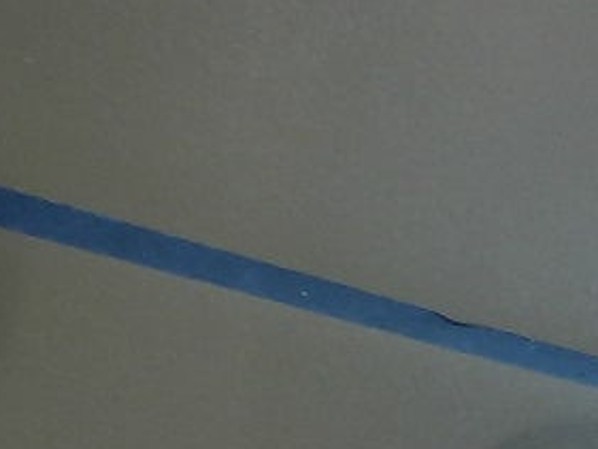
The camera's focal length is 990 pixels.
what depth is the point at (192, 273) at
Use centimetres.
Around 26.5 cm.
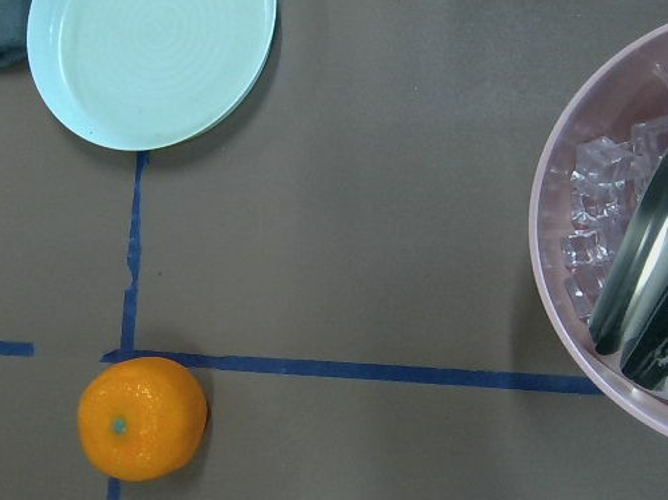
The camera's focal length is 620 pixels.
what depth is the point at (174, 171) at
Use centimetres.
Around 43.4 cm.
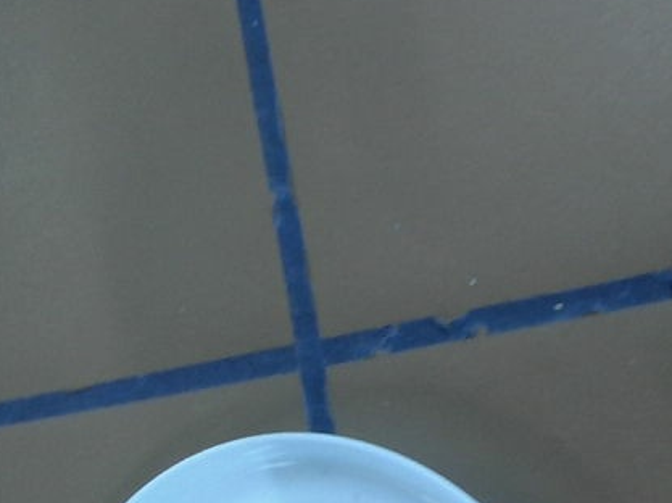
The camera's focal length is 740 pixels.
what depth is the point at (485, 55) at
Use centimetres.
Around 24.4 cm.
